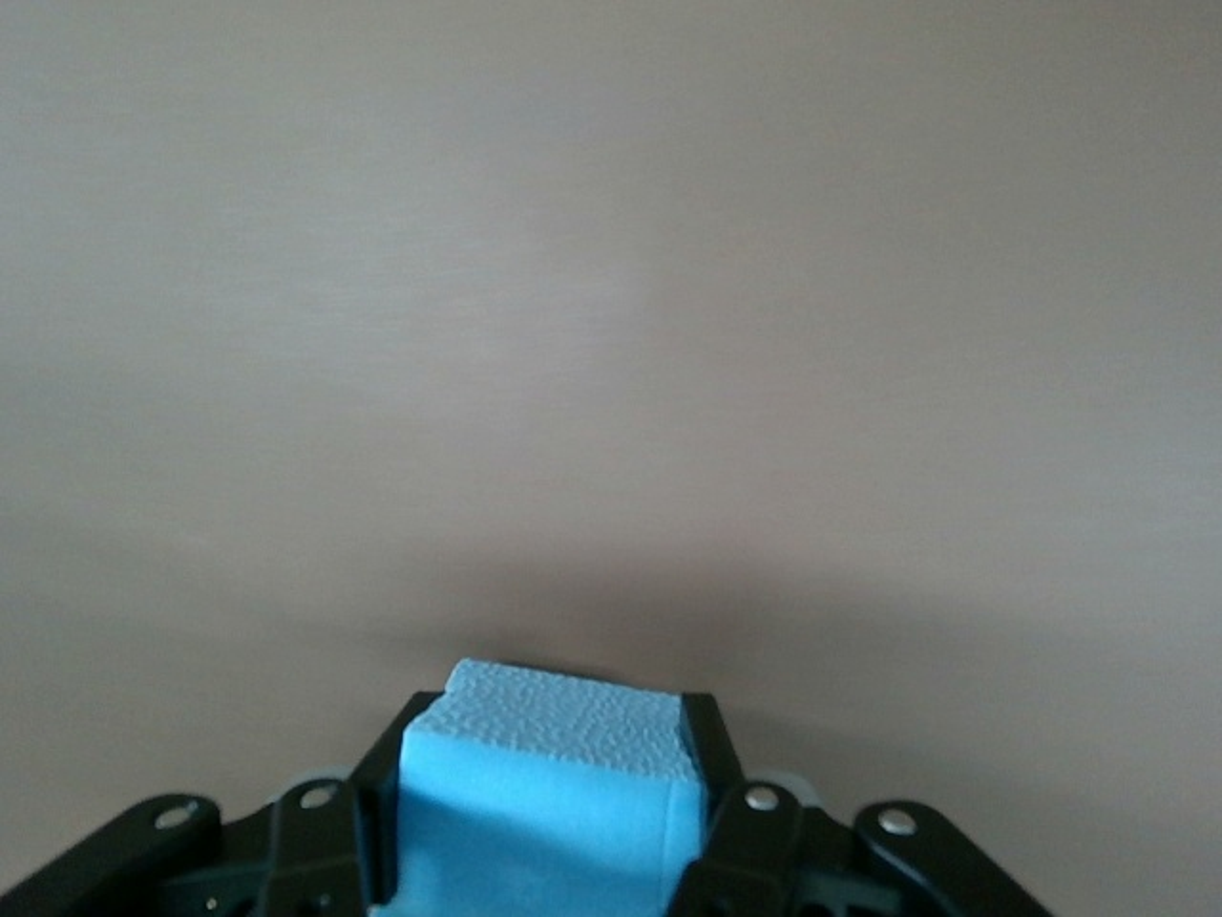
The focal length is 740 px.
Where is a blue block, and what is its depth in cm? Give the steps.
Location: (554, 793)
Edge pixels: (401, 785), (701, 820)
Apparent size = sqrt((701 - 401)^2 + (820 - 785)^2) = 302 px
Physical size: about 5.1 cm
Depth = focal length * physical size / apparent size = 740 * 5.1 / 302 = 12.5 cm
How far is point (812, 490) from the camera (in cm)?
20.0
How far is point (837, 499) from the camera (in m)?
0.200
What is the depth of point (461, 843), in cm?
12.5
